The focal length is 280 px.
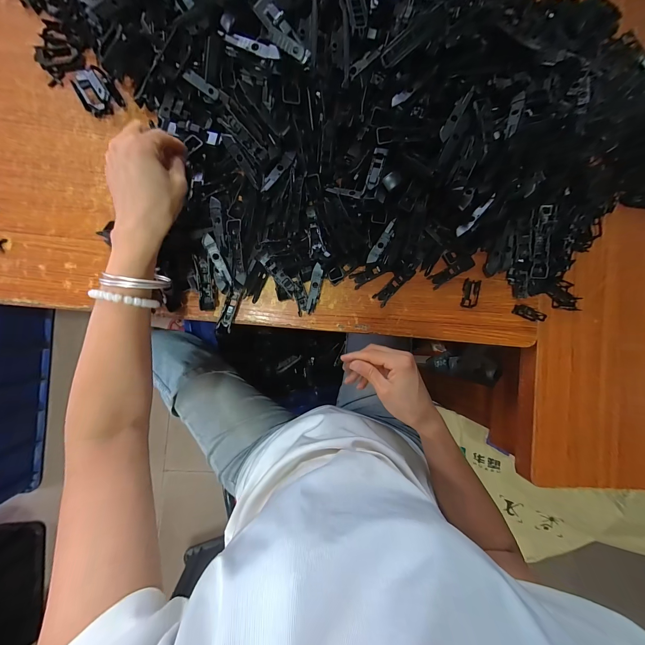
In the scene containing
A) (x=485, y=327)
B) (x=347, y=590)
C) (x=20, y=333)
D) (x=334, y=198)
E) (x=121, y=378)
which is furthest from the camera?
(x=20, y=333)

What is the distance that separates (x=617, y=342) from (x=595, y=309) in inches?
2.34

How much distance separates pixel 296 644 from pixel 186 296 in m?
0.34

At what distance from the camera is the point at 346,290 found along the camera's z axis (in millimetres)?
391

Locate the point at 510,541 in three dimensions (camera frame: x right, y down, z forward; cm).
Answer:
(21.9, 25.4, 32.8)

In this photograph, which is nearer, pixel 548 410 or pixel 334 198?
pixel 334 198

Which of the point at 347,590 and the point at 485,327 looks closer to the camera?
the point at 347,590

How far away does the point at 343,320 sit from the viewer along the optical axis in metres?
0.39

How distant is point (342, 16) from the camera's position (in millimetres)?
293

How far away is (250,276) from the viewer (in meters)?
0.36

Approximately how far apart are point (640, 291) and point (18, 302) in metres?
0.86

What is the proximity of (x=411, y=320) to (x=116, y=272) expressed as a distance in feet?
1.14

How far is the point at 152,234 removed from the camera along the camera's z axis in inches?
10.62

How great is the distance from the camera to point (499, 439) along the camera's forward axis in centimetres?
50.0

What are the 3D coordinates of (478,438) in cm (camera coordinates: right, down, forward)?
(38.5, 28.6, 69.7)

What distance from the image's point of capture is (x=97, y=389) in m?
0.26

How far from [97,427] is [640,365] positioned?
2.347 feet

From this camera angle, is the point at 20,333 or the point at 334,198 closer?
the point at 334,198

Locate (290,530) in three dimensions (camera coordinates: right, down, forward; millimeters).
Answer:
(-23, 150, 203)

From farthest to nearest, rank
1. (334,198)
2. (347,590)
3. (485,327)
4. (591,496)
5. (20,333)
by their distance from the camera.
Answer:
(20,333)
(591,496)
(485,327)
(334,198)
(347,590)

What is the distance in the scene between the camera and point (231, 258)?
35.0cm

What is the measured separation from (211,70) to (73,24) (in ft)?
0.65

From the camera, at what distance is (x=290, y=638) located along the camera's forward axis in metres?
0.15
